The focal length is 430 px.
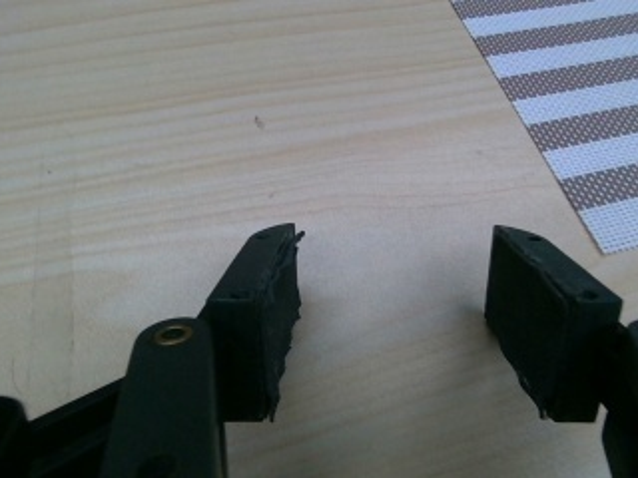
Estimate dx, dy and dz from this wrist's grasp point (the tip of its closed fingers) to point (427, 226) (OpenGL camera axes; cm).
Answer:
(1.0, 1.1, -0.7)

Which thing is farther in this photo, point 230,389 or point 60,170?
point 60,170

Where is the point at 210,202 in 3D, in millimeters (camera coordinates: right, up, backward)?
(-30, 10, -127)

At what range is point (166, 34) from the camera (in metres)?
0.164

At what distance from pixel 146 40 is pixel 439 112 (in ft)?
0.358

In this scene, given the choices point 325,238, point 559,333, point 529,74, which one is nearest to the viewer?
point 559,333

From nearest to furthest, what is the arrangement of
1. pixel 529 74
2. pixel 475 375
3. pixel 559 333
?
pixel 559 333 → pixel 475 375 → pixel 529 74

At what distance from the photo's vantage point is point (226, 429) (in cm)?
9.7

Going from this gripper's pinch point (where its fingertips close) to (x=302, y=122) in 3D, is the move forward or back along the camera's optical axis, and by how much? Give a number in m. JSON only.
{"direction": "forward", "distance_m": 0.028}

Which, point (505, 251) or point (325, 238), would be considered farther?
point (325, 238)

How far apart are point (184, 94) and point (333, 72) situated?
5.1cm

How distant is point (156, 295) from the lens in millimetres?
113

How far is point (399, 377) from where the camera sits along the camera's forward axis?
10.0 centimetres

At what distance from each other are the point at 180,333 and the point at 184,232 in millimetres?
59

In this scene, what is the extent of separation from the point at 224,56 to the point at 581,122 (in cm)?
12.5

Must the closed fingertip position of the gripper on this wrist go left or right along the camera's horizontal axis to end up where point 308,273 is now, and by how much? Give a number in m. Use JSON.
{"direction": "left", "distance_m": 0.023}

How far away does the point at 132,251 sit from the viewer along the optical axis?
0.393 feet

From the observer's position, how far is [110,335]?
0.357 ft

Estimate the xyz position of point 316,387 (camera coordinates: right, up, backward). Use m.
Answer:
(0.000, -0.034, -0.100)

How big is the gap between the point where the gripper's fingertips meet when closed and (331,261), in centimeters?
1.7

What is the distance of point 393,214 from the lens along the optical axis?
0.399ft

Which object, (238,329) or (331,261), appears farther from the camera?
(331,261)

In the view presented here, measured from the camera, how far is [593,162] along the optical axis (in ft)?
0.416

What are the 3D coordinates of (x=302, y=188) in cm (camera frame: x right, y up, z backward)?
(-0.5, 1.5, -12.7)

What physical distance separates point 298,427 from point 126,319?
5.0cm

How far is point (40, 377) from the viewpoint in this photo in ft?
0.345

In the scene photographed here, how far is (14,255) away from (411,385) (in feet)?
0.354
